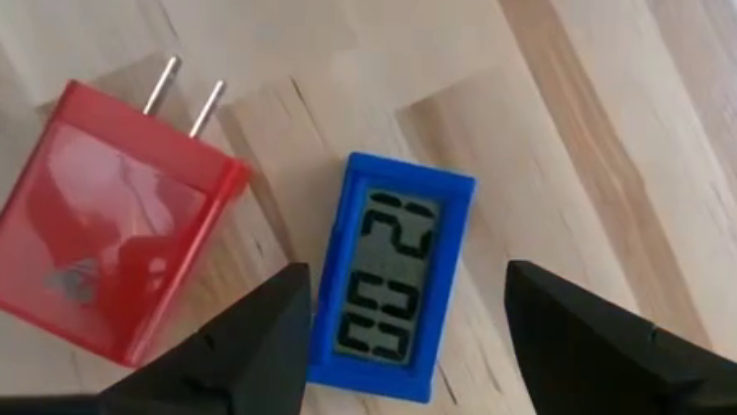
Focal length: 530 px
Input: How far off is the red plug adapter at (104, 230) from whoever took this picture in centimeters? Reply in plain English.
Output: The red plug adapter at (104, 230) sits 11.6 cm from the camera.
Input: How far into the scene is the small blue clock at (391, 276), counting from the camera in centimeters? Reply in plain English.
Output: The camera depth at the small blue clock at (391, 276) is 13.5 cm.
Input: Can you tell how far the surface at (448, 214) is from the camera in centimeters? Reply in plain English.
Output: Seen from the camera, the surface at (448, 214) lies at a depth of 13.5 cm.
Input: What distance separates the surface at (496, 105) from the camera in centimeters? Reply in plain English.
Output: The camera sees the surface at (496, 105) at a depth of 15.3 cm.
